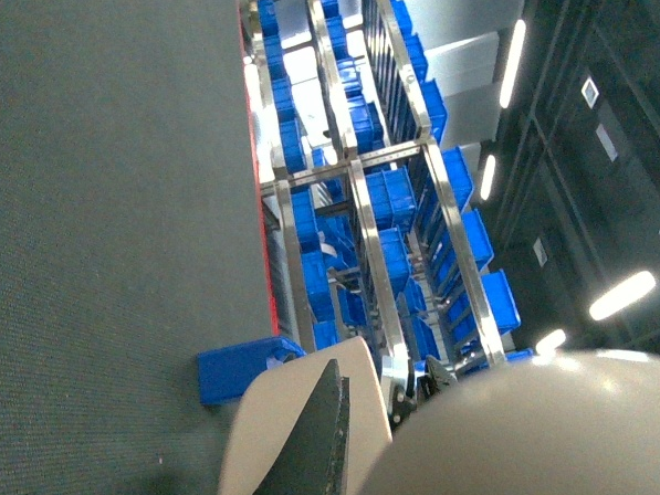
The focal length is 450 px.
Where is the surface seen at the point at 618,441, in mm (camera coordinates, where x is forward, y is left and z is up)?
(60, -41, -27)

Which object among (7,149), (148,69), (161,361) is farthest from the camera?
(148,69)

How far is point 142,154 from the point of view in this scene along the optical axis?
41.0 cm

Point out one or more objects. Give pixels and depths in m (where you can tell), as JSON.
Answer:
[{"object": "block", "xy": [245, 369], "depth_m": 0.371}, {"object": "shiny steel shelf rack", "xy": [360, 209]}, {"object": "cream tray", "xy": [263, 431]}]

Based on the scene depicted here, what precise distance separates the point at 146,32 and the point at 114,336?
0.354 m

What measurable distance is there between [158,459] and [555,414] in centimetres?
32.7

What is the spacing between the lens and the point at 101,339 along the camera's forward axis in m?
0.289

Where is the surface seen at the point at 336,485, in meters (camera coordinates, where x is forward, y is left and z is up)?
(0.071, -0.001, -0.039)

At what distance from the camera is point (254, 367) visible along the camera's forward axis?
0.368 m

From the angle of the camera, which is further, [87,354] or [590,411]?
[87,354]

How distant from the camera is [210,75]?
69.7cm

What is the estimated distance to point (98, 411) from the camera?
10.67 inches

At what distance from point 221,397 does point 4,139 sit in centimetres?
24.8

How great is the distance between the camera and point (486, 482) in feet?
0.203

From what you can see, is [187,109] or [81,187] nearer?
[81,187]

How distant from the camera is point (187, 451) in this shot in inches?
14.25

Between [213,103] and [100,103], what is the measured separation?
1.123ft

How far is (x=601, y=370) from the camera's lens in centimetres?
7.2
